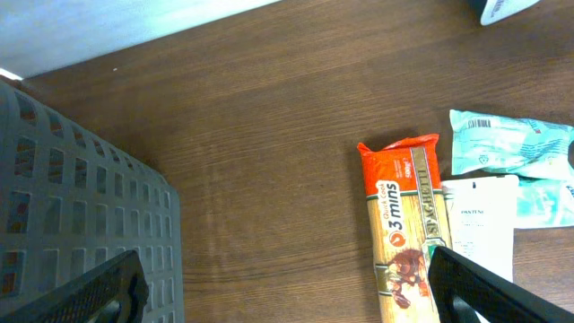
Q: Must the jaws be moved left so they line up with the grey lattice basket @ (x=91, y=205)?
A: yes
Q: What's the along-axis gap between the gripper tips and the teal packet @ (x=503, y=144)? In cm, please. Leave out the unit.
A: 22.7
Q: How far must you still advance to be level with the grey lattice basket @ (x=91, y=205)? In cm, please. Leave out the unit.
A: 12.2
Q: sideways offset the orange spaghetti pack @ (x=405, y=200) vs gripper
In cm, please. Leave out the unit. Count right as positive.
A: 13.1
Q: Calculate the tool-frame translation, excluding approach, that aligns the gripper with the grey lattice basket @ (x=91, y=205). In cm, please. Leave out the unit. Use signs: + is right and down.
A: -15.8, 6.1
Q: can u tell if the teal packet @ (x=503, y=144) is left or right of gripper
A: right
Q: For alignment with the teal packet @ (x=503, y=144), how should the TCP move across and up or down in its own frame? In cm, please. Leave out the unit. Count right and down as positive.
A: 24.1, 5.2
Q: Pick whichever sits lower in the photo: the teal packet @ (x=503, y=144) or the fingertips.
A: the fingertips
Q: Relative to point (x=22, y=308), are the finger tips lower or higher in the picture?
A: higher
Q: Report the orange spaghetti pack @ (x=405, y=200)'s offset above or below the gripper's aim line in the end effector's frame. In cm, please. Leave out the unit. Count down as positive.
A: 10.8
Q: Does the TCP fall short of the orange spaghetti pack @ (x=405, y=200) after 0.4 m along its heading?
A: no
